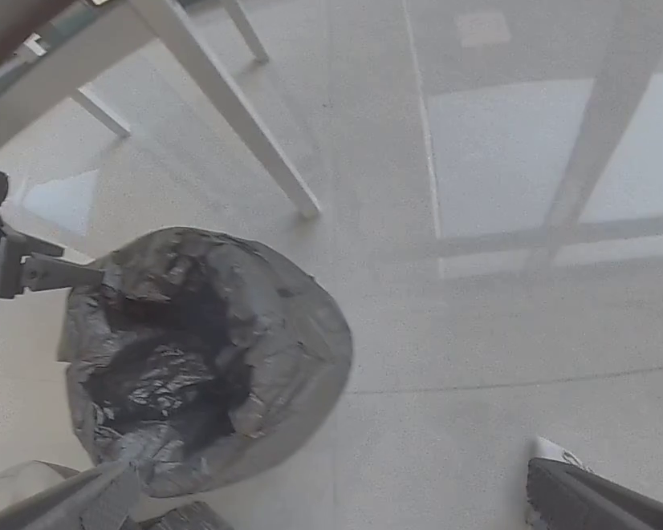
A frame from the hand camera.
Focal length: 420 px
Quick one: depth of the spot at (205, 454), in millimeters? It's roughly 289 millimeters from the lens.
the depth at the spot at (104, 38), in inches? It's 10.7 inches away.
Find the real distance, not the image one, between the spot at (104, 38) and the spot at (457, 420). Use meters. Approximately 0.521 meters.
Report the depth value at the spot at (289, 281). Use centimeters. 35.6 centimeters, roughly.
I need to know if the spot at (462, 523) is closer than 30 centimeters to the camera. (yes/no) No.
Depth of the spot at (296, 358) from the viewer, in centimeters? I'd estimate 30.7 centimeters.
